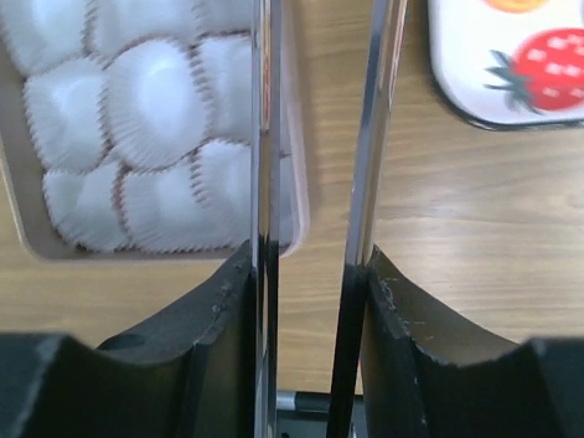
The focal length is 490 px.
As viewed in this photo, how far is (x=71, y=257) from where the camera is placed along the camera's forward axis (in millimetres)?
328

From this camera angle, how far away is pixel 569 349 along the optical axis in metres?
0.034

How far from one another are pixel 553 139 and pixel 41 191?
327 millimetres

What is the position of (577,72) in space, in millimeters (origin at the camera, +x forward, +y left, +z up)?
(255, -158, 81)

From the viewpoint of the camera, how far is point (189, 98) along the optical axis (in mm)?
291

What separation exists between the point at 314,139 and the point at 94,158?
142 mm

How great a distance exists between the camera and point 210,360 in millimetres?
73

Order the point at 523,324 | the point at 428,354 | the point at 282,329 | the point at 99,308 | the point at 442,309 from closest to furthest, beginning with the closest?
the point at 428,354
the point at 442,309
the point at 523,324
the point at 282,329
the point at 99,308

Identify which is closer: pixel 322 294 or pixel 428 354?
pixel 428 354

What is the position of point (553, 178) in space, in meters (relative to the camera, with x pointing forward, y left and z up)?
(0.279, -0.156, 0.024)

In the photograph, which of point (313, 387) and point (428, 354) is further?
point (313, 387)

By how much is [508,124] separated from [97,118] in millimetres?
246

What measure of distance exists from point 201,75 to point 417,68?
0.128m

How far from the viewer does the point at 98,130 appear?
1.009 feet

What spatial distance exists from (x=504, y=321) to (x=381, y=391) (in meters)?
0.253

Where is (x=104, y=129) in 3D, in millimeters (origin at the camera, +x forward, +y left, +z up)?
(306, 117, 56)

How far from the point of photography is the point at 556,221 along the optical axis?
0.286 m

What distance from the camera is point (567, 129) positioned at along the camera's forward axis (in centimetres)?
26.9

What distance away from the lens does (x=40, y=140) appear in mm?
323

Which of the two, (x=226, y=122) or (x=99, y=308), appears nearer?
(x=226, y=122)

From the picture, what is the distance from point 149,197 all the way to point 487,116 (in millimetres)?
212

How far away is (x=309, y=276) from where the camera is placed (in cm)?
33.7

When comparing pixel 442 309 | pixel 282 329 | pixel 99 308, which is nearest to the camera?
pixel 442 309
